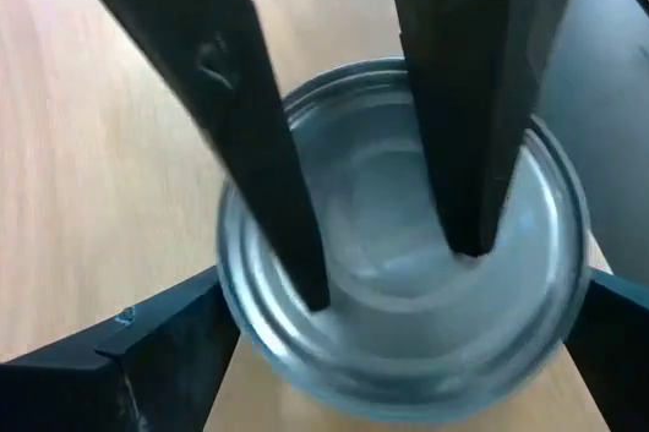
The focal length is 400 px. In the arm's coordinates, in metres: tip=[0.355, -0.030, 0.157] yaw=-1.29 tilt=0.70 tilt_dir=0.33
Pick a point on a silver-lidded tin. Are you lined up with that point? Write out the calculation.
Silver-lidded tin: pixel (441, 327)
Where the gripper would land if lowered straight down: (408, 280)
Gap right in the picture ~ 0.005 m
Gap up in the picture ~ -0.014 m
Picture right, in the arm's axes = (cos(yaw), sin(yaw)) = (cos(-1.29), sin(-1.29)) = (0.277, -0.961)
Picture up, in the arm's axes = (-sin(yaw), cos(yaw)) = (0.961, 0.277)
Move = gap right * picture right + gap up * picture up = 0.005 * (0.277, -0.961) + (-0.014) * (0.961, 0.277) = (-0.012, -0.009) m
New position = tip + move = (0.355, -0.030) + (-0.012, -0.009) = (0.343, -0.039) m
Distance to move = sqrt((-0.012)**2 + (-0.009)**2) = 0.015 m
Lined up (within 0.02 m)? 0.015 < 0.02, so yes
